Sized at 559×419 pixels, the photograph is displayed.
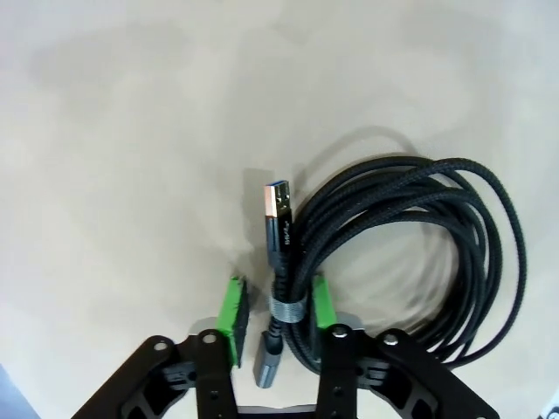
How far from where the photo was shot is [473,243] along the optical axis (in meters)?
0.14

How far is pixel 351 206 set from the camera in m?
0.13

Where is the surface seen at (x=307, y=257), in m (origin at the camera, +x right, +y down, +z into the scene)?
(0.012, 0.018, 0.130)

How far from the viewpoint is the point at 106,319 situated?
15.8 cm

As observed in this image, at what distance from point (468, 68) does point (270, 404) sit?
23.0cm

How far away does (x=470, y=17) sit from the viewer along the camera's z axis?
0.366ft

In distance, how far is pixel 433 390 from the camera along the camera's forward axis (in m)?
0.07

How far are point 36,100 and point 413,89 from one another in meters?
0.18

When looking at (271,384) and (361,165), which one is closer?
(361,165)

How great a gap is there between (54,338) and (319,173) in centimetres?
19.7

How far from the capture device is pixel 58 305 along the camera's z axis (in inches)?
6.05

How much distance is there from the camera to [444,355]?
15.7 cm

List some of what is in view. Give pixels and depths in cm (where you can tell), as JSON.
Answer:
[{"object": "USB plug", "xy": [278, 205], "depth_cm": 12.5}, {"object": "beige table", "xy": [132, 131], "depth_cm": 12.4}, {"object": "coiled black braided cable", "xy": [454, 253]}]

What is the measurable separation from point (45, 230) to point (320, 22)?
168 millimetres

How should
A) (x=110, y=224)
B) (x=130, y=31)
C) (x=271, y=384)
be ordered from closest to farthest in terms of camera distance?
1. (x=130, y=31)
2. (x=110, y=224)
3. (x=271, y=384)

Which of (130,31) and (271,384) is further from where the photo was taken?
(271,384)

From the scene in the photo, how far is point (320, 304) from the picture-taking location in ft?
0.41

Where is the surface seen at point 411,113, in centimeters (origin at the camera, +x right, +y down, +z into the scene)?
(6.0, -4.5, 12.8)
